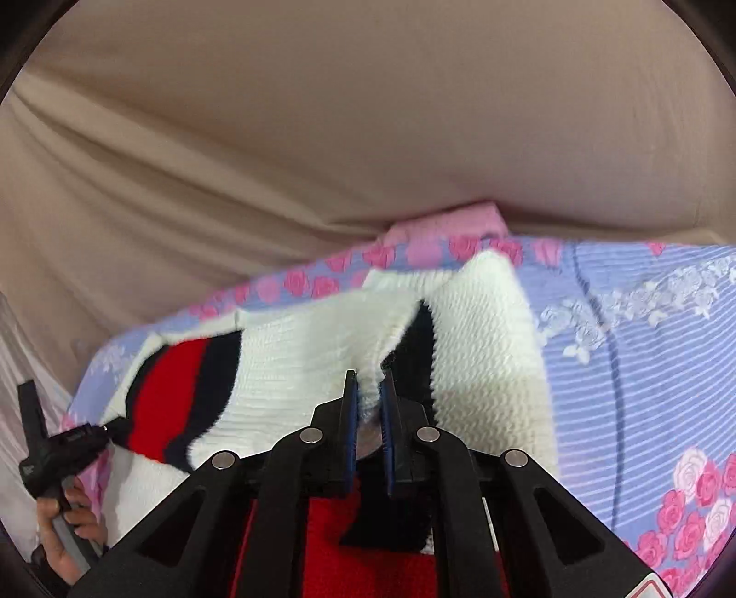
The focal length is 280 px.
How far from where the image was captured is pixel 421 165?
24.5 cm

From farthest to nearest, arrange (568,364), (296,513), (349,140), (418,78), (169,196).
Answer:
(169,196), (349,140), (418,78), (568,364), (296,513)

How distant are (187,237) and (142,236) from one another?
0.10 meters

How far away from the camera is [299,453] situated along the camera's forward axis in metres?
0.07

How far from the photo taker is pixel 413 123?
20.4 cm

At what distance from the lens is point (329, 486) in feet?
0.21

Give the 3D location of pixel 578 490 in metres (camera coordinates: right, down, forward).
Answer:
(0.100, 0.087, 0.087)

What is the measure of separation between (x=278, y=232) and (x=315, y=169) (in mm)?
104

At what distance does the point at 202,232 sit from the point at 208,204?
5.2 cm

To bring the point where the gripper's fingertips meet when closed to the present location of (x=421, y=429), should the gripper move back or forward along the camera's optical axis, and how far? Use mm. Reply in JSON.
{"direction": "back", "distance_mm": 50}

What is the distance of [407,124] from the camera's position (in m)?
0.21

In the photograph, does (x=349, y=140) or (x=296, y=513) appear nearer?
(x=296, y=513)

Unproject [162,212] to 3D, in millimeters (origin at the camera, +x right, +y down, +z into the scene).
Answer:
(-292, -138, 307)

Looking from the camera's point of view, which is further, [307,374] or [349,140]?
[349,140]

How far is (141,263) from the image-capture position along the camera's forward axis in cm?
35.8

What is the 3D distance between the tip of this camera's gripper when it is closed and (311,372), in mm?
50

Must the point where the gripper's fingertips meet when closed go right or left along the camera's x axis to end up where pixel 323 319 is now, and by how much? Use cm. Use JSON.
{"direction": "left", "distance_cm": 3.2}

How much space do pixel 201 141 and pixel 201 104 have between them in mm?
46

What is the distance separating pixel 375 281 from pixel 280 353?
8.4cm

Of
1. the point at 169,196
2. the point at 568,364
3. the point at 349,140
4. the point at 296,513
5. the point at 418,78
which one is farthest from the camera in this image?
the point at 169,196

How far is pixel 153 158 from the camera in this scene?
0.23m

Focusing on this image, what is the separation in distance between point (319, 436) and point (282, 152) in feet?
0.88

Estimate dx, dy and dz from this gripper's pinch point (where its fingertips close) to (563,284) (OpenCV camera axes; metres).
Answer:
(0.130, -0.054, 0.031)

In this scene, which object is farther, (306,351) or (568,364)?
(306,351)

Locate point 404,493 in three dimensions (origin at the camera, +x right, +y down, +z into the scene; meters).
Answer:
(0.010, 0.050, 0.065)

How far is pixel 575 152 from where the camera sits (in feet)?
0.60

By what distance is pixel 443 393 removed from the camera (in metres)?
0.13
